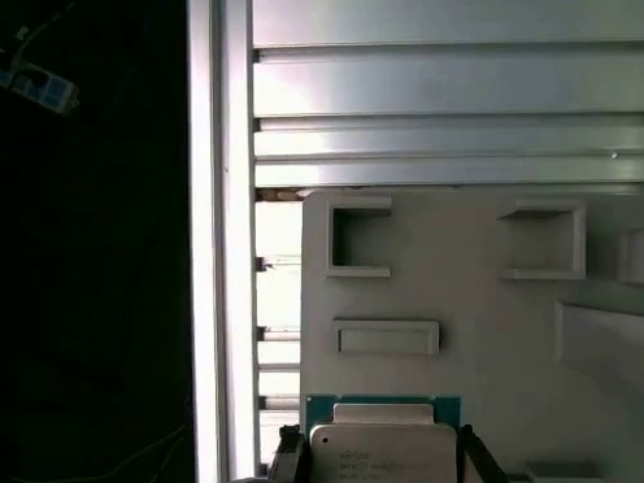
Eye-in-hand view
What distance separates the spot at (x=135, y=108) from the camera? Answer: Along the camera's viewing axis, the spot at (x=135, y=108) is 116.4cm out.
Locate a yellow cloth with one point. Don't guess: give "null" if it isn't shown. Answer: null
Give the pixel coordinates of a grey tray. Don't guess: give "null" if it isn't shown. Answer: (x=481, y=334)
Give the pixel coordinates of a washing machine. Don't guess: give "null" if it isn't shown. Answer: null
